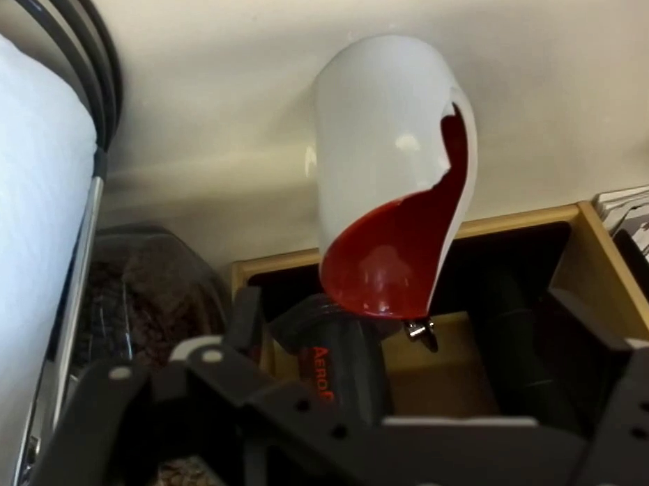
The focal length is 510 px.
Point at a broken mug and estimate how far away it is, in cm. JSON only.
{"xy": [389, 140], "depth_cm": 19.4}
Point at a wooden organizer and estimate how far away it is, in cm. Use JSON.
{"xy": [617, 279], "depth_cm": 32.1}
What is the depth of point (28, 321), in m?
0.152
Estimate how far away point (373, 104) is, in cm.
21.1
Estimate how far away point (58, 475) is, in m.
0.080
